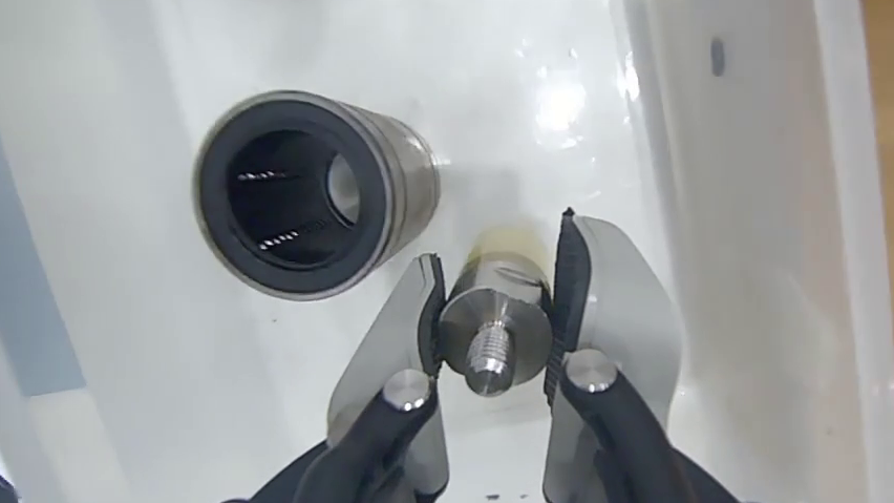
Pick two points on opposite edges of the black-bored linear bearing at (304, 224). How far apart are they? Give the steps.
Real span ≈ 5.0 cm
Opposite edges: (283, 297), (340, 103)
Span in the image = √((340 − 283)² + (297 − 103)²) = 202 px
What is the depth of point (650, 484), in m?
0.071
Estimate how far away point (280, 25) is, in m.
0.179
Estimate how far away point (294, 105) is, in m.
0.118
